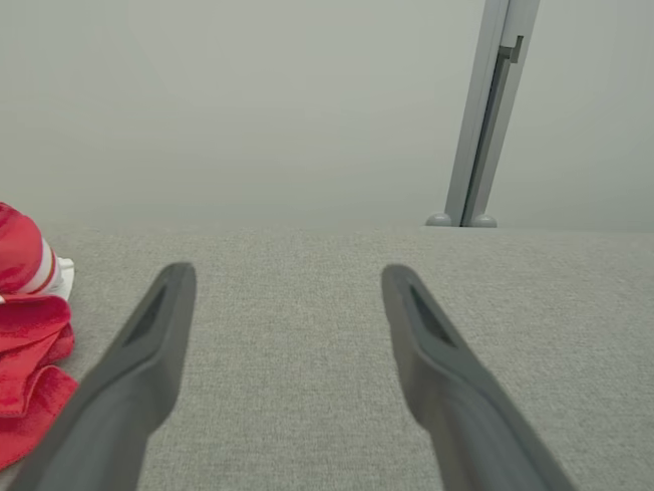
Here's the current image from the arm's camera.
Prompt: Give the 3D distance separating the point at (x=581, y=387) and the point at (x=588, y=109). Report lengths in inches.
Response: 21.6 inches

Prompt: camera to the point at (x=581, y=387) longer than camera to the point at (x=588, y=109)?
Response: no

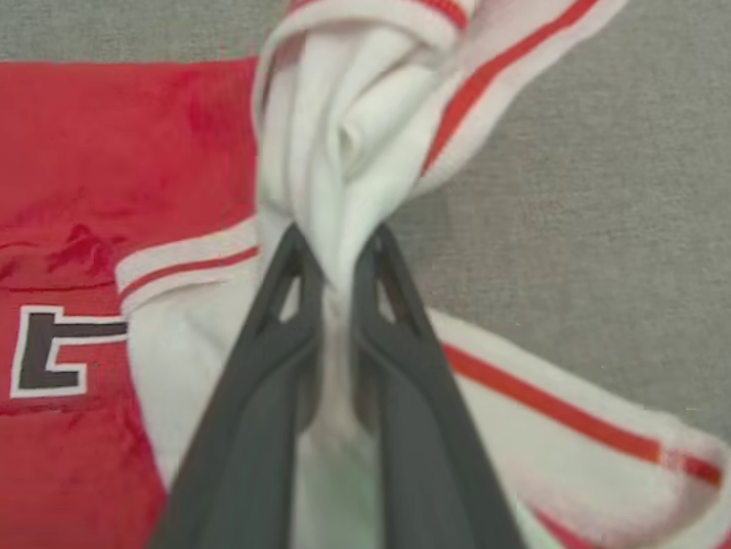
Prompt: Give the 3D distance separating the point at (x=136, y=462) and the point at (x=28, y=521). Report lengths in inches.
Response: 1.1 inches

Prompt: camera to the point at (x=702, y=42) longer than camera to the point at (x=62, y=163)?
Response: yes

